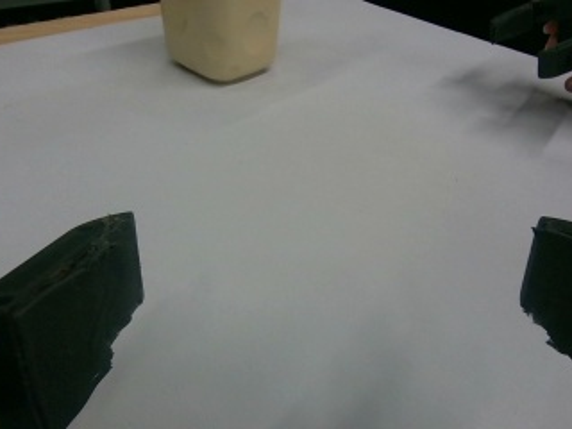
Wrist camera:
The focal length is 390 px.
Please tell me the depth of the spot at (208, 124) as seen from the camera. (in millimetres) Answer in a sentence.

The image puts the spot at (208, 124) at a depth of 295 millimetres.

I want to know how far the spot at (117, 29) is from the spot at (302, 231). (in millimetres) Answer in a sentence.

In the real scene, the spot at (117, 29) and the spot at (302, 231) are separated by 337 millimetres, point to point.

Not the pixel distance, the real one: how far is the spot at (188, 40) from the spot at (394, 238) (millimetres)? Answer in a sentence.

The spot at (394, 238) lies at a distance from the spot at (188, 40) of about 239 millimetres.

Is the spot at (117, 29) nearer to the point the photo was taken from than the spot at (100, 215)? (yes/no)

no

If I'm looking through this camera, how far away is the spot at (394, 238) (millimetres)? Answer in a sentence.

In this image, the depth of the spot at (394, 238) is roughly 227 millimetres.

